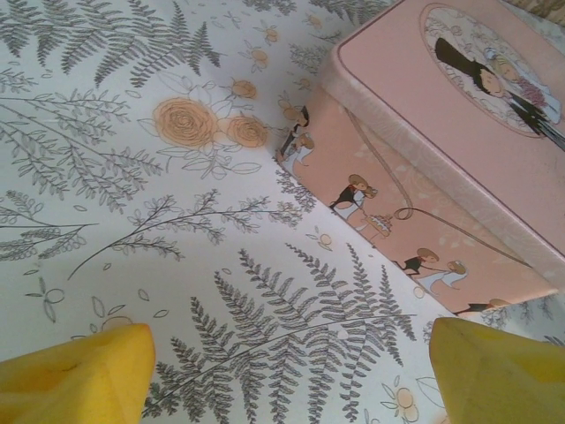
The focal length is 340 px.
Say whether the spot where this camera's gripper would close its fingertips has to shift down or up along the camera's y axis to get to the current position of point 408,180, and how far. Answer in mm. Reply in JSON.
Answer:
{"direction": "up", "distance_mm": 51}

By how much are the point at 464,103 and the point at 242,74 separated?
0.156 metres

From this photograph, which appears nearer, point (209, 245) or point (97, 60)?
point (209, 245)

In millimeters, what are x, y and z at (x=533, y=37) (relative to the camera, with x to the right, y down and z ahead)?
(213, -150, 292)

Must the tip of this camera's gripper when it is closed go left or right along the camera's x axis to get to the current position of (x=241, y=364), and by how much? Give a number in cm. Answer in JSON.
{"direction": "left", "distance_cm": 2.3}

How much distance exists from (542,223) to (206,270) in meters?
0.171

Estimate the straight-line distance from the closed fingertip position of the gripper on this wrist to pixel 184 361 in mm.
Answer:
88

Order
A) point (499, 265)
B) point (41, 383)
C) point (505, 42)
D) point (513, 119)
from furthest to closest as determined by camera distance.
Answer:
point (505, 42), point (513, 119), point (499, 265), point (41, 383)

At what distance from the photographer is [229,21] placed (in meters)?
0.284

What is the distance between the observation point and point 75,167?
18.0 cm

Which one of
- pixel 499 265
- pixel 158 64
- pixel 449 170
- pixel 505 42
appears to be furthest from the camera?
pixel 505 42

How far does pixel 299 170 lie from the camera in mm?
223

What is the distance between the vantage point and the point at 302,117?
20.0cm

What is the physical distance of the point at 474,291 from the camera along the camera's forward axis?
206 millimetres

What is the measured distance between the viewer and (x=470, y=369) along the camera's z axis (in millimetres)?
75

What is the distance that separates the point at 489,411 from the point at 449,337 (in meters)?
0.018

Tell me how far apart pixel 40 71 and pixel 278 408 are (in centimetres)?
22.7

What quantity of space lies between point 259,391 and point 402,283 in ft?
0.380

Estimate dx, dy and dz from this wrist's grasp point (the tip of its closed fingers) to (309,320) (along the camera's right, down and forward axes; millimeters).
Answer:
(11, 25, 97)

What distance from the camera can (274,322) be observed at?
0.182m

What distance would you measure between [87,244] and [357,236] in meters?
0.158

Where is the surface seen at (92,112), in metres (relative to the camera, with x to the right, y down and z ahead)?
(-0.112, -0.058, 0.198)

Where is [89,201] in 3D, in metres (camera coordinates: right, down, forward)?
(-0.100, -0.005, 0.175)

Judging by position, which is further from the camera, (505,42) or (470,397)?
(505,42)

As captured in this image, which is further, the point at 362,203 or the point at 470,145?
the point at 362,203

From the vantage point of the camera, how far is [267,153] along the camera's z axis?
0.768 ft

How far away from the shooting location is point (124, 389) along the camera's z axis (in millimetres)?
79
